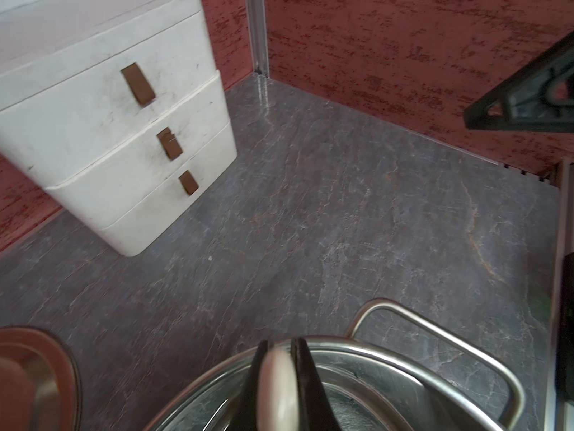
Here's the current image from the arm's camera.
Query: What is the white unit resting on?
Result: The white unit is resting on a grey, marble-patterned surface.
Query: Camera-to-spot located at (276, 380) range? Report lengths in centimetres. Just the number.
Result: 7.1
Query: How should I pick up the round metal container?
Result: Grip it by its looped metal handle and keep it level as you lift.
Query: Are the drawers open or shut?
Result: The drawers of the white unit look shut.
